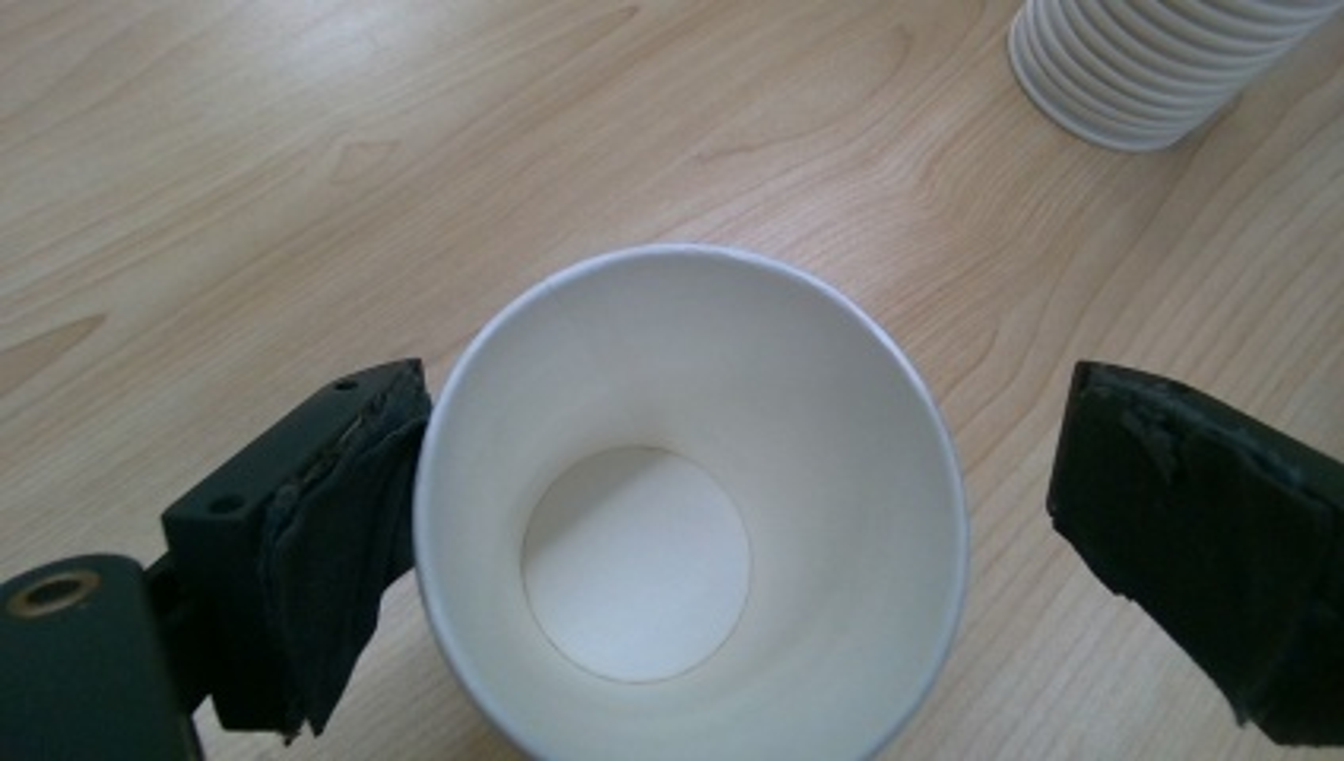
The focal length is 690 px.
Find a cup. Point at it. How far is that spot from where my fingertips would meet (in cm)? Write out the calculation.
Where the fingertips would meet: pixel (734, 420), depth: about 11.2 cm
Cup: pixel (692, 502), depth: about 16.4 cm
Ahead = object depth - fingertip depth = 16.4 - 11.2 = 5.2 cm
Right of the fingertips: about -0.5 cm
Down from the fingertips: about 2.3 cm
Straight-line distance = sqrt(ahead^2 + right^2 + down^2) = sqrt(5.2^2 + (-0.5)^2 + 2.3^2) = 5.7 cm
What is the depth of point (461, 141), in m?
0.196
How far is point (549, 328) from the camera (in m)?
0.102
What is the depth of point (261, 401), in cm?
16.1
